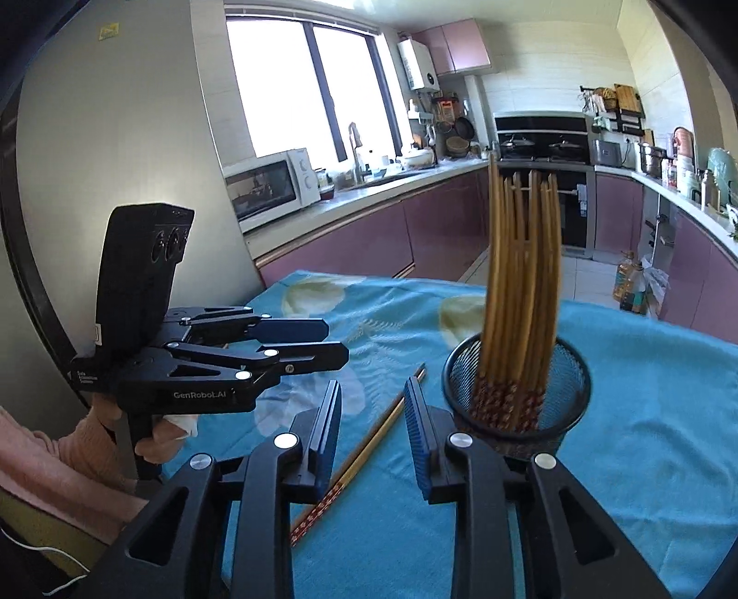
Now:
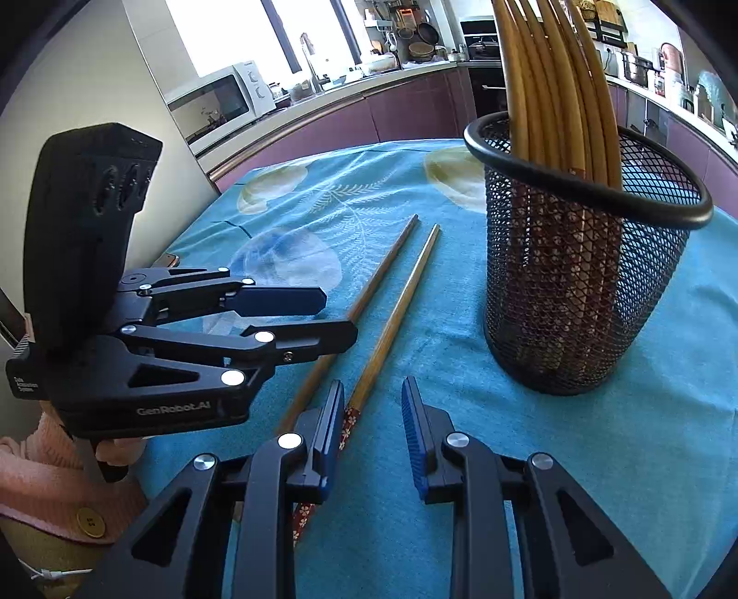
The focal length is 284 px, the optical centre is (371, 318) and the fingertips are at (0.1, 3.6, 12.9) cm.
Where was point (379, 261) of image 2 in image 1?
[391, 398]
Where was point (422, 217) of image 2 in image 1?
[428, 365]
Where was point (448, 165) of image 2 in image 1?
[455, 315]
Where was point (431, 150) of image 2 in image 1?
[446, 297]
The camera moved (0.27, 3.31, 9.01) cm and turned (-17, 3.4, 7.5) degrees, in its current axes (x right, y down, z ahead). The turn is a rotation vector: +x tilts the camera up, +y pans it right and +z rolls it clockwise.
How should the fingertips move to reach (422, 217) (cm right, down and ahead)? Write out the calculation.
In image 1: (428, 365)
Lens distortion: too large to triangulate
Depth by eye ≈ 21.1 cm
Right of the camera ≈ 4.0 cm
Down from the camera ≈ -8.0 cm
From the fingertips = (right, down, depth) − fingertips = (4.0, -8.0, 21.1) − (0.1, 3.6, 12.9) = (3.9, -11.6, 8.2) cm
Would closing now pinch that exact spot? no
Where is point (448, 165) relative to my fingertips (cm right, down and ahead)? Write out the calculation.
In image 1: (455, 315)
Lens distortion: too large to triangulate
Depth by eye ≈ 24.3 cm
Right of the camera ≈ 7.6 cm
Down from the camera ≈ -15.2 cm
From the fingertips = (right, down, depth) − fingertips = (7.6, -15.2, 24.3) − (0.1, 3.6, 12.9) = (7.5, -18.8, 11.4) cm
Would closing now pinch that exact spot? no
